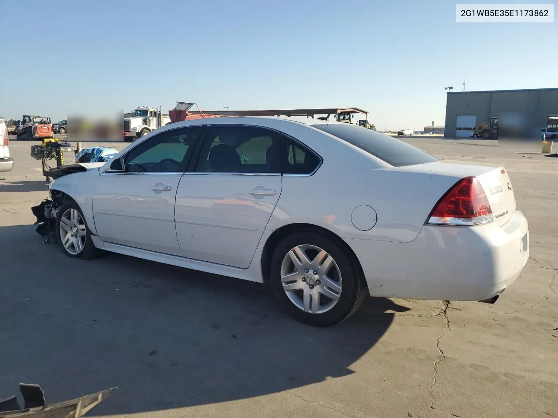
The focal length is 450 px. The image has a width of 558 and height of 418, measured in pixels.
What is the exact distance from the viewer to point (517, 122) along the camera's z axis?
20406 millimetres

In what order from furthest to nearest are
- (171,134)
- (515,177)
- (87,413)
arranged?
1. (515,177)
2. (171,134)
3. (87,413)

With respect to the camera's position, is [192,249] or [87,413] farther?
[192,249]

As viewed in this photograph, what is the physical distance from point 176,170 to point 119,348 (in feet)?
5.66

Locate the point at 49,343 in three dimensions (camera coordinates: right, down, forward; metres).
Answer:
(-1.66, 0.97, 3.23)

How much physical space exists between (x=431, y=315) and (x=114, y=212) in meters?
3.23

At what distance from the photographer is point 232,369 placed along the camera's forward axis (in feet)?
9.59

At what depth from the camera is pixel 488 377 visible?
2826 millimetres

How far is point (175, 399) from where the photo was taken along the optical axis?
2.61 m

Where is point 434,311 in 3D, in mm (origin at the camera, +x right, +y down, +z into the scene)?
(1353, 891, 3873)

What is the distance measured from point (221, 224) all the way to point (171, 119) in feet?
41.9

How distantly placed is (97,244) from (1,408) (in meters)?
2.82

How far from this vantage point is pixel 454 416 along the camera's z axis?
2441 mm

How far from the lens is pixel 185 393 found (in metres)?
2.66

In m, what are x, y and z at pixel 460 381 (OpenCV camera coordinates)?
(1.13, 1.08, 2.79)

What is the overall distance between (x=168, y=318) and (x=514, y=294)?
10.5ft

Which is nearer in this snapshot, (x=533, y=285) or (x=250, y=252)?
(x=250, y=252)

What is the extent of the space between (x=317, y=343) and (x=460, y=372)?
968 millimetres

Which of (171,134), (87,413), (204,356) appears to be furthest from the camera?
(171,134)

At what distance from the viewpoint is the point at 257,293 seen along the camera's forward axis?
4254 mm

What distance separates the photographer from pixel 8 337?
3.31 m

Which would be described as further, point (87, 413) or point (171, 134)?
point (171, 134)

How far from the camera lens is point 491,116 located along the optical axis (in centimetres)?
6075
